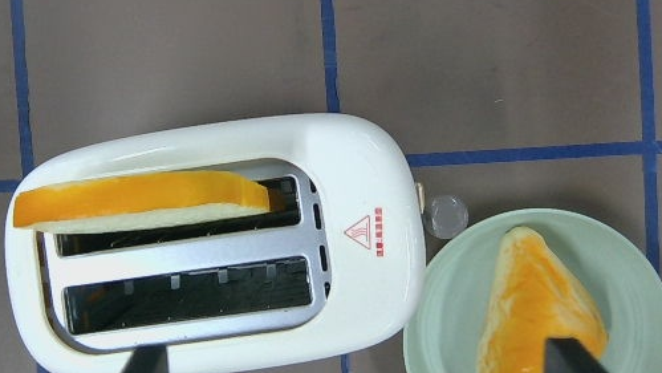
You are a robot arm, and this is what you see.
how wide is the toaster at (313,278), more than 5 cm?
yes
